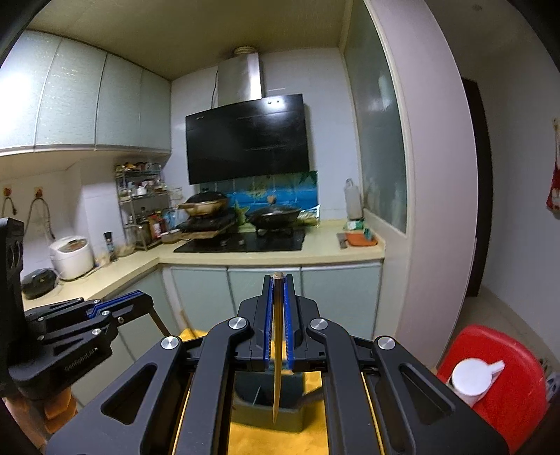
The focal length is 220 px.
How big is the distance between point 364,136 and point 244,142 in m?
0.75

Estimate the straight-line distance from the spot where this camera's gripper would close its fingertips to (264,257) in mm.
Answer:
867

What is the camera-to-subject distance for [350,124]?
1.28 meters

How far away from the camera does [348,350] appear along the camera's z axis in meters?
0.06

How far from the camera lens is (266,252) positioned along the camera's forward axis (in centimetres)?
103.0

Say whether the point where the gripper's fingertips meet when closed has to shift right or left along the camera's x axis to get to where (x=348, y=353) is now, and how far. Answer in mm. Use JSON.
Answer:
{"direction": "right", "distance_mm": 22}

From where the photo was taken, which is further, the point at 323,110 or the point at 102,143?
the point at 323,110

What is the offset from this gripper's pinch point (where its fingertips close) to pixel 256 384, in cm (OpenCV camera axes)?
(-3.8, 22.4, 16.6)

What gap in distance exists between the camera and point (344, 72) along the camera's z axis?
1.18 metres

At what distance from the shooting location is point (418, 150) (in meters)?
0.53

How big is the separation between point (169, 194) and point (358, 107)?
1.54m

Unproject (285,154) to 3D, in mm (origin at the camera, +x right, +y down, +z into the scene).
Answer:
(45, -466, 1274)

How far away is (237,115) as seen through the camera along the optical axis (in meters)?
1.25

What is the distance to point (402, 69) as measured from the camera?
18.46 inches

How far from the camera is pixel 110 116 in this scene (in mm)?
847

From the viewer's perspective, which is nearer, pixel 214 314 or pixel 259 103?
pixel 214 314

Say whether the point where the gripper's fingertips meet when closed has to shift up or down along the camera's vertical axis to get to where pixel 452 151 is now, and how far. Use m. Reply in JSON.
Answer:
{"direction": "up", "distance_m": 0.295}

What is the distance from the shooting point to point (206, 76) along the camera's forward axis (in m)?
1.32

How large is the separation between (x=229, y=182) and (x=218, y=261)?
688mm

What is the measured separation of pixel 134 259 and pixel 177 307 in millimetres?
392

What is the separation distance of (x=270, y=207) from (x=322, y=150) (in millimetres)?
560

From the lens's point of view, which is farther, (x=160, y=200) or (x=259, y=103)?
(x=160, y=200)

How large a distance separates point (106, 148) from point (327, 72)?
1519 millimetres

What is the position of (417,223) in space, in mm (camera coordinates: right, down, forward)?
(444, -21, 583)

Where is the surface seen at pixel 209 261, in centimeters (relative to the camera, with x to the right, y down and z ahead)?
(-34.1, 15.9, 103.5)
